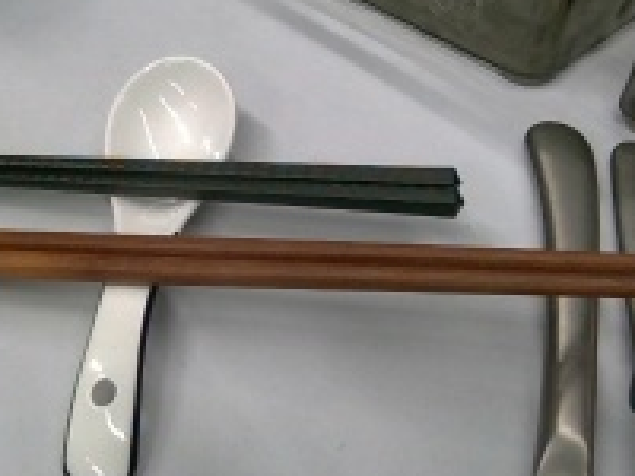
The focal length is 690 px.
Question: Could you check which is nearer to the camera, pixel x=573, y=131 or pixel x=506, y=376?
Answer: Should be pixel x=506, y=376.

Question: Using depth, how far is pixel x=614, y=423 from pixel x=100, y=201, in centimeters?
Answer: Approximately 15.2 cm.

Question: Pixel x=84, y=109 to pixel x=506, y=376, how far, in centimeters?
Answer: 16.9 cm or so.

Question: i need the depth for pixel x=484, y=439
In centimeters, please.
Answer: Roughly 15.9 cm from the viewpoint.

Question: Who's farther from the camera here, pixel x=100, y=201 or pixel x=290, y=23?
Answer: Pixel x=290, y=23 is further.

